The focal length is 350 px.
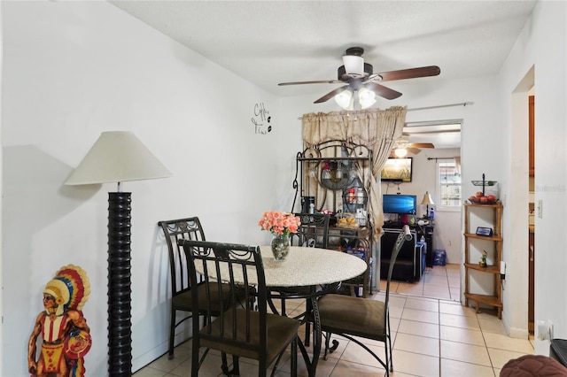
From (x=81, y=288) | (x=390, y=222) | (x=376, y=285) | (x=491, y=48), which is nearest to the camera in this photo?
(x=81, y=288)

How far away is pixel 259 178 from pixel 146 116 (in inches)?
69.0

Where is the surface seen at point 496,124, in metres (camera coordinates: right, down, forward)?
(2.18, -0.66, 3.57)

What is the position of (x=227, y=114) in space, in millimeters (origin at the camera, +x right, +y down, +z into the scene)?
(-555, -730, 3451)

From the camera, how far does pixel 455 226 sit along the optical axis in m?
6.51

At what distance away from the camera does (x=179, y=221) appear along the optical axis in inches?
107

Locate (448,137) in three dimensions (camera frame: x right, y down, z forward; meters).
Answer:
(2.71, -0.84, 5.73)

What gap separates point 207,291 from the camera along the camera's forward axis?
1925 mm

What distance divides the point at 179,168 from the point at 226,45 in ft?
3.55

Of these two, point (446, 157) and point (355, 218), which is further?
point (446, 157)

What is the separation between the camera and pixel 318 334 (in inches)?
84.4

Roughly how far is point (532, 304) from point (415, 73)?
220 cm

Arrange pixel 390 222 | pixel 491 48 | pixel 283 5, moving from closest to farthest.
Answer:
1. pixel 283 5
2. pixel 491 48
3. pixel 390 222

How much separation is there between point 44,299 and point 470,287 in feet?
12.2

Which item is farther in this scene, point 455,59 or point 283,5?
point 455,59

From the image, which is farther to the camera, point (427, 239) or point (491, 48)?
point (427, 239)

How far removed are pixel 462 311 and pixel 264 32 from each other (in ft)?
10.6

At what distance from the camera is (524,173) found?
2.90 m

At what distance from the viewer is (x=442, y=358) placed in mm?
2588

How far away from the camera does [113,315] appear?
195 centimetres

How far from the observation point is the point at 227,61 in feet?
10.6

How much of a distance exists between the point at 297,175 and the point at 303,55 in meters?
1.71

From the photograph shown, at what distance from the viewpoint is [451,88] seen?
148 inches
